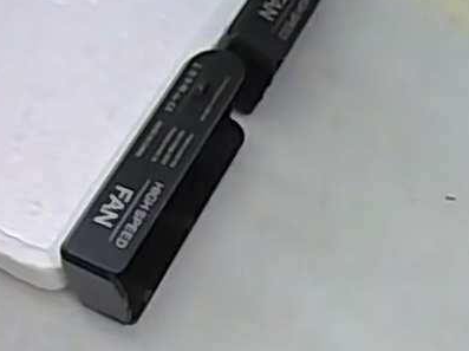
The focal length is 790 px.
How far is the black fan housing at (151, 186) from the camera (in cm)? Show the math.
Opposite edges: (236, 55), (85, 307)
Actual span ≈ 11.3 cm
Apparent span = √((236 − 85)² + (307 − 55)²) = 294 px
Distance = focal length × actual span / apparent span = 790 × 11.3 / 294 = 30.4 cm
